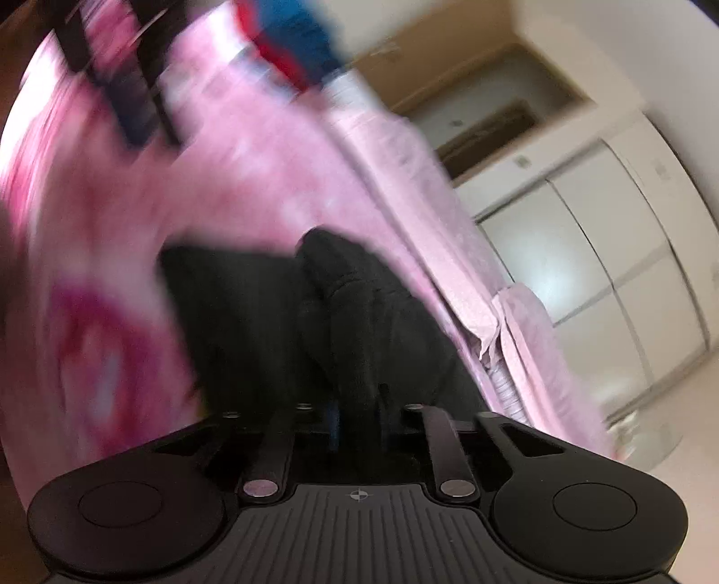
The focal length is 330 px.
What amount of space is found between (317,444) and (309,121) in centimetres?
70.0

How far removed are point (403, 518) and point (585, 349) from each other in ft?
7.68

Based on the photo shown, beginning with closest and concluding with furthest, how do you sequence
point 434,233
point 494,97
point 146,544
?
point 146,544 → point 434,233 → point 494,97

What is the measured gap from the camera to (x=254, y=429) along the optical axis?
0.270 ft

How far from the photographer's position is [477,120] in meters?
2.99

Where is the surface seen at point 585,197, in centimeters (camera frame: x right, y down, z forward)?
(150.5, -76.3, 179.4)

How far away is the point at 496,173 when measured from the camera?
2.04 metres

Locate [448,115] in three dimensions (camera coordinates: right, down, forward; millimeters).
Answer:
(951, -2126, 3118)

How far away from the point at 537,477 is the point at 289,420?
0.06 meters

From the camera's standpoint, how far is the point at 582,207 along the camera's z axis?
1814 mm

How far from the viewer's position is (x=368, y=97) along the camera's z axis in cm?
92.3

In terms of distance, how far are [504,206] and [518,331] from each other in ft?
5.27

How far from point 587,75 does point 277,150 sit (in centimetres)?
264.5

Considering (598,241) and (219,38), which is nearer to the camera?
(219,38)

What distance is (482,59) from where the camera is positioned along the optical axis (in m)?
1.92

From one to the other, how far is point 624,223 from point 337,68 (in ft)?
6.95

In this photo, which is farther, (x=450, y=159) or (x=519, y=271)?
(x=450, y=159)

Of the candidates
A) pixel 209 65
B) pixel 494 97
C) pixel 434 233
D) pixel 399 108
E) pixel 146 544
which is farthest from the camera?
pixel 494 97

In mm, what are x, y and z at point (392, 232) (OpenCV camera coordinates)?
(67, -168, 699)

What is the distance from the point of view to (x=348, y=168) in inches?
26.58

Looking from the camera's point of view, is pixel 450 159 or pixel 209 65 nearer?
pixel 209 65

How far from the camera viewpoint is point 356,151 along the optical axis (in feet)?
2.55

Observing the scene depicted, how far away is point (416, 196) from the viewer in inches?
29.53
